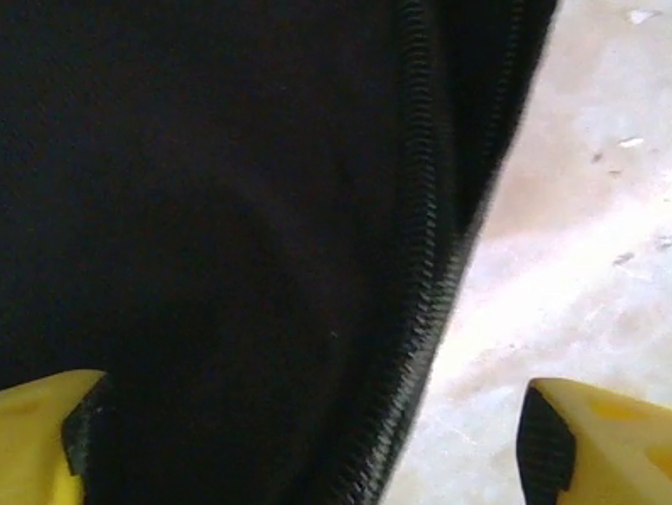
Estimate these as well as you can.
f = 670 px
Depth aside, aligning with the large black soft fabric backpack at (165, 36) needs a move of three centimetres left and four centimetres up.
The gripper's remaining advance to be level with the large black soft fabric backpack is four centimetres.
